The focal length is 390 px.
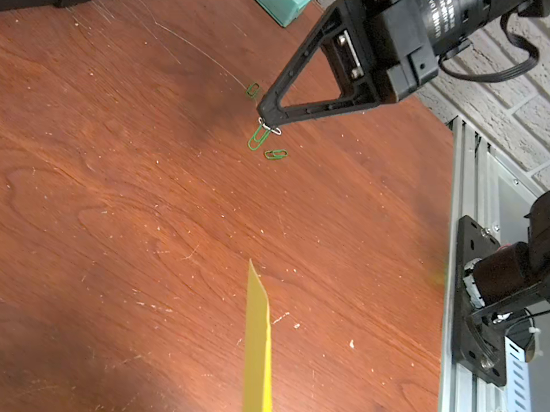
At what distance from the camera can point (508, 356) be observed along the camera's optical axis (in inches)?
16.24

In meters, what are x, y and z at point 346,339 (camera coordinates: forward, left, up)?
(0.314, -0.059, -0.107)

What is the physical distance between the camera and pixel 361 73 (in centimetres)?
28.0

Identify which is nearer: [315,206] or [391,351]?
[391,351]

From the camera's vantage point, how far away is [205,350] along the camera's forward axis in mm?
248

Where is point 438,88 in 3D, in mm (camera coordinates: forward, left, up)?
(630, -251, 164)

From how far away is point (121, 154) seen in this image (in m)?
0.29

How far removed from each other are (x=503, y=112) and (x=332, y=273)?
45.0cm

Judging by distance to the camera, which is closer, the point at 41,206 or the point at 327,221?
the point at 41,206

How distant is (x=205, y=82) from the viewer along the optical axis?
37.4cm

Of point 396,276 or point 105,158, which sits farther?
point 396,276

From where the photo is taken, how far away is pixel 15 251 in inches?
8.71

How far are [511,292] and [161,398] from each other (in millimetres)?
354

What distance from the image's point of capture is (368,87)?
0.922 ft

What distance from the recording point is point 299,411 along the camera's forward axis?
10.25 inches

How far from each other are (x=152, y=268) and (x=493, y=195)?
1.702 feet

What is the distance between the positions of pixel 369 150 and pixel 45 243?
0.35m

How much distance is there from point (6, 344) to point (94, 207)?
0.09 metres

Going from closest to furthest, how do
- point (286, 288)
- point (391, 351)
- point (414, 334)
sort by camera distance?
1. point (286, 288)
2. point (391, 351)
3. point (414, 334)

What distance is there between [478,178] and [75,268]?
21.68 inches

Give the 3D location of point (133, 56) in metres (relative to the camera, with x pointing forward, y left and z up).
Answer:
(0.344, 0.119, 0.114)

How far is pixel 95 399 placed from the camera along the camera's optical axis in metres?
0.20

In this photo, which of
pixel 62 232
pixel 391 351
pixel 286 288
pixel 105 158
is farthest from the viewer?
pixel 391 351
